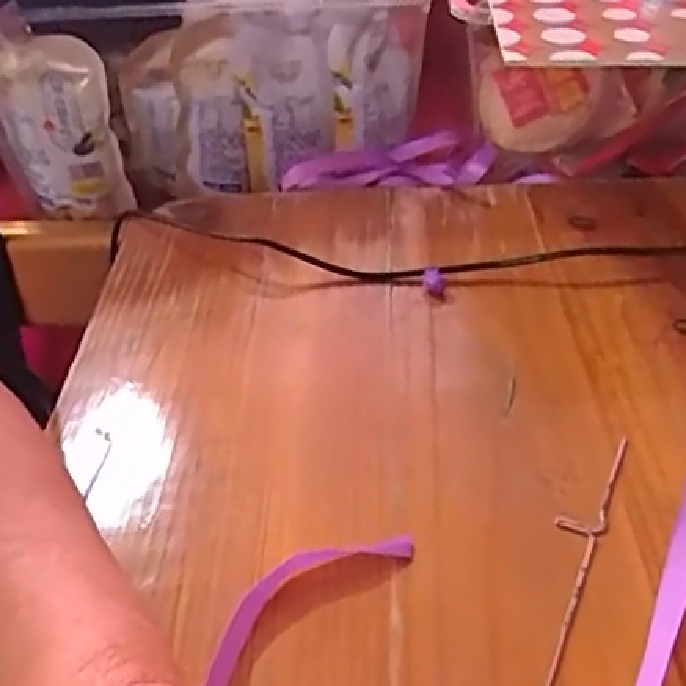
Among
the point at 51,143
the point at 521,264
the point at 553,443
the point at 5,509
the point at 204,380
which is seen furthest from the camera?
the point at 51,143

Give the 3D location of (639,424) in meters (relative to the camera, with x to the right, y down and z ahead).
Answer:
(0.116, 0.032, 0.342)

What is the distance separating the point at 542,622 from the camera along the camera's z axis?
27.3cm

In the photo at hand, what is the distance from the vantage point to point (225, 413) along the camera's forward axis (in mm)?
358

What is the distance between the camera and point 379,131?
55.7 centimetres

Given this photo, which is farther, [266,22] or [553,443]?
[266,22]

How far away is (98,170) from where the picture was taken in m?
0.567

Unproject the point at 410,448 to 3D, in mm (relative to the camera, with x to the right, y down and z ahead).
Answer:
(26, 40, 335)

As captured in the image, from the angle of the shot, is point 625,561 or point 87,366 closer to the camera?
point 625,561

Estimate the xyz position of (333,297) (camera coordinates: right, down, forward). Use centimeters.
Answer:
(-0.4, -2.2, 42.7)

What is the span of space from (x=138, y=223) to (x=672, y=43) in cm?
29.5

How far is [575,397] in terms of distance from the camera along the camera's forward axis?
1.176 feet

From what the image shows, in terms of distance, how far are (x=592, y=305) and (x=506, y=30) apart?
0.133 meters

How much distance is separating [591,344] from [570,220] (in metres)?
0.113

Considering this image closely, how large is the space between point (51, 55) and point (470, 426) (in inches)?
13.40

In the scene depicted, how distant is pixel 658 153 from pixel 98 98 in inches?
13.20

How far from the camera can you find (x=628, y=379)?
36.5 cm

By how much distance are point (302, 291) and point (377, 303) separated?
0.126ft

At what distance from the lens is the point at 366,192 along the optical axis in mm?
505

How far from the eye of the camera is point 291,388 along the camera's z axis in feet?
1.218

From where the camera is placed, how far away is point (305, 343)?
15.62 inches

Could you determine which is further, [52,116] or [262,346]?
[52,116]

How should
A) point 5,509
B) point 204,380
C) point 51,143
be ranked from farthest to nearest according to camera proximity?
point 51,143, point 204,380, point 5,509
